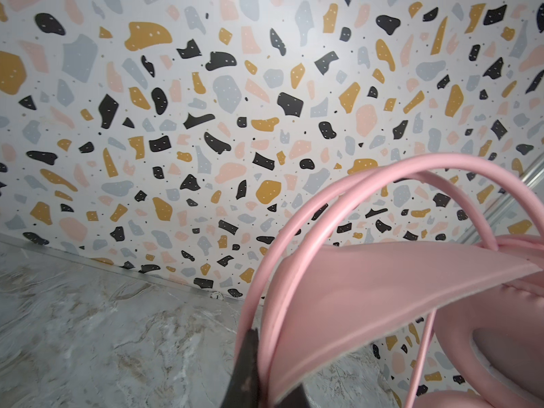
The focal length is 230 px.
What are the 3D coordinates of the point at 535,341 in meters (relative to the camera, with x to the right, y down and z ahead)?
(0.130, 0.063, 0.111)

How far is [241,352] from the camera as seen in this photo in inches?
3.07

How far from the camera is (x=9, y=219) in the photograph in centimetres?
49.2

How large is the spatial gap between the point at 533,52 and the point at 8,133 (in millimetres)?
1060

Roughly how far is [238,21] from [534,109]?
704 mm

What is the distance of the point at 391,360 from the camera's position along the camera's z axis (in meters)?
0.79

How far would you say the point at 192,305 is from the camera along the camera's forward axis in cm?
58.3

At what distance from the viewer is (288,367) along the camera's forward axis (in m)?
0.06

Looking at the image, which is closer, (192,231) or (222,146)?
(222,146)

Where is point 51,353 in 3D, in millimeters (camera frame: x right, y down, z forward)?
(-378, 239, 376)

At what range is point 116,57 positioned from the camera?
40.3cm

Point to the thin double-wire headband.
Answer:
(303,215)

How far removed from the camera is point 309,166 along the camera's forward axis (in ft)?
1.80

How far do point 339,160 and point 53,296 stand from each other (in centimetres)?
66.5

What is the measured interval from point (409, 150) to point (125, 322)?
2.440ft

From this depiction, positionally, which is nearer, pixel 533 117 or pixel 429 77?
pixel 429 77

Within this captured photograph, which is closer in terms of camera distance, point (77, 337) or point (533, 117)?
point (77, 337)

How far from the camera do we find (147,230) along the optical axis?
0.56 meters
